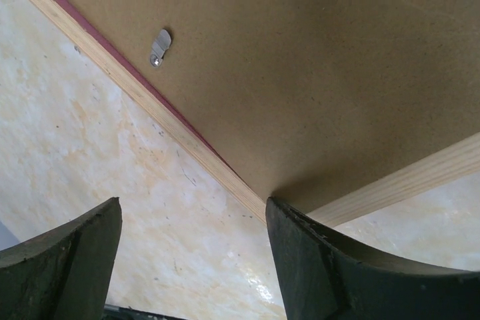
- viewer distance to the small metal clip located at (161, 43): 5.3 inches
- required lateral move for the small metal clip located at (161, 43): left
